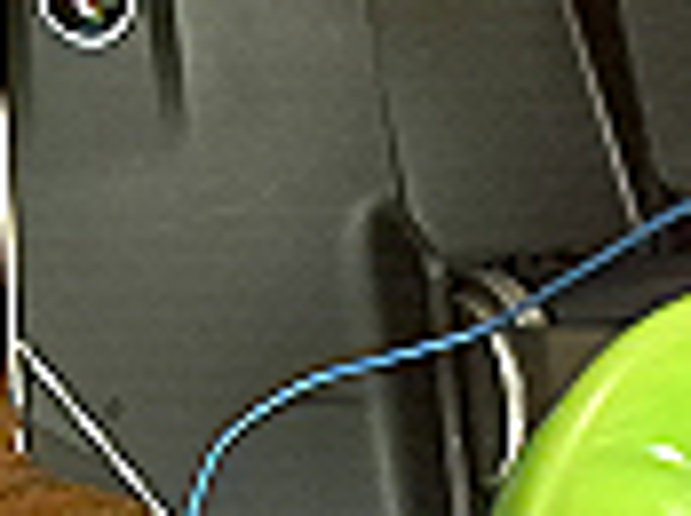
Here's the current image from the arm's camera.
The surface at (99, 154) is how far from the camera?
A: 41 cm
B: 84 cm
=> A
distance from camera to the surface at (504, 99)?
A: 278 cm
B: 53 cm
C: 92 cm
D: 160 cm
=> B
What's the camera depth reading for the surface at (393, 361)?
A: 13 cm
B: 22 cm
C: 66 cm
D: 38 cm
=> D
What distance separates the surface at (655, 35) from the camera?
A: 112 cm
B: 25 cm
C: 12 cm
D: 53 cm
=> D
